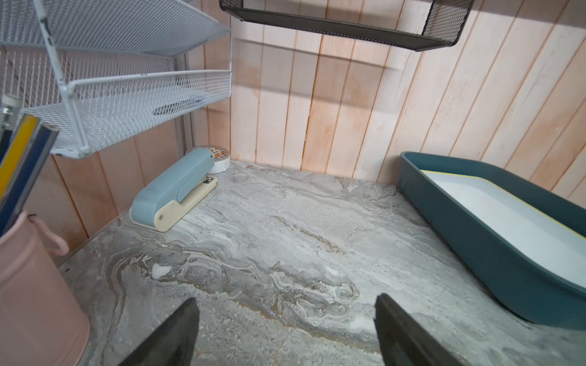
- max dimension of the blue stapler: 149 mm
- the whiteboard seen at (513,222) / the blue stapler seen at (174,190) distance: 566 mm
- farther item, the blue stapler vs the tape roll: the tape roll
